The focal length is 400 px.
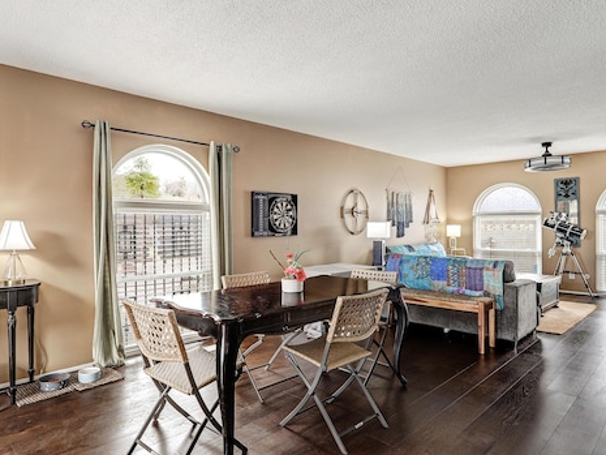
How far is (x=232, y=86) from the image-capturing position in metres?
4.01

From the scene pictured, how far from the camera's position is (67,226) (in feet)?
11.9

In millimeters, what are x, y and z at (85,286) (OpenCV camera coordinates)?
(-2085, 562, 3750)

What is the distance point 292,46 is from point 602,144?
21.1 feet

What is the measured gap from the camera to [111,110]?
397cm

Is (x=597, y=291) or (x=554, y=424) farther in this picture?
(x=597, y=291)

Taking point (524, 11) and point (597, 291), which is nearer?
point (524, 11)

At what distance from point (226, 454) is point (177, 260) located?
9.17 ft

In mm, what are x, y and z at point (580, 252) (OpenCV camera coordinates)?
(5275, 478, 7950)

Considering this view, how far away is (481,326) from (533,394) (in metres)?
1.09

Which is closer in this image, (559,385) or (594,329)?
(559,385)

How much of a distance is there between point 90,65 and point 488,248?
853cm

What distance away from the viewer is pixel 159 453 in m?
2.35

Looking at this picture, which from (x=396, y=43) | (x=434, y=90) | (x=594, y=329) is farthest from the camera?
(x=594, y=329)

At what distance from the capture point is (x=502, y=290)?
14.8 feet

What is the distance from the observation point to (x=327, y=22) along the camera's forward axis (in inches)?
111

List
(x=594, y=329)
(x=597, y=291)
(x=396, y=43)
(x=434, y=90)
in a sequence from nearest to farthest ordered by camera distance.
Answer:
(x=396, y=43)
(x=434, y=90)
(x=594, y=329)
(x=597, y=291)

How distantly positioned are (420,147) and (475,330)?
373 cm

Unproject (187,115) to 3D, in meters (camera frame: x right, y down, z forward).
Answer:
(-1.34, -1.29, 4.61)

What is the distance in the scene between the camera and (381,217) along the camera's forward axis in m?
7.70

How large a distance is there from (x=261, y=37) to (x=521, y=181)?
7464 millimetres

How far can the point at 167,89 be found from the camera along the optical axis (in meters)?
4.02

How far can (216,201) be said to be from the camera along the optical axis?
15.4ft
